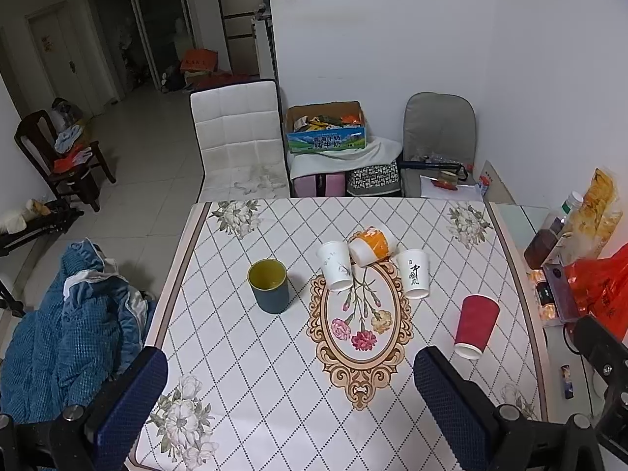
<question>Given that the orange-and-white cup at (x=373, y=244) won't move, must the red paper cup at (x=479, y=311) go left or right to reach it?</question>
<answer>Left</answer>
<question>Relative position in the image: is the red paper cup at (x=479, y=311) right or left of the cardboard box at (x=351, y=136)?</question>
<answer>Right</answer>
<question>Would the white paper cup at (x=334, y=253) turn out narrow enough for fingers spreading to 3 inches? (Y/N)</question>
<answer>Y</answer>
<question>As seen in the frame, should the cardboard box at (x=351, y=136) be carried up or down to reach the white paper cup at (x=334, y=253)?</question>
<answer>Down</answer>
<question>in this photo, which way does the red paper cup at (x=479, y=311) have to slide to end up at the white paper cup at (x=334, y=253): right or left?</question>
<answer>Left</answer>
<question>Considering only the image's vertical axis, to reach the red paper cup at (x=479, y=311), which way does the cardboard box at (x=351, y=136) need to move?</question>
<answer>Down</answer>
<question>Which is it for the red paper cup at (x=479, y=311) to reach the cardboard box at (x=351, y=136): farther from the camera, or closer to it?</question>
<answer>Farther</answer>
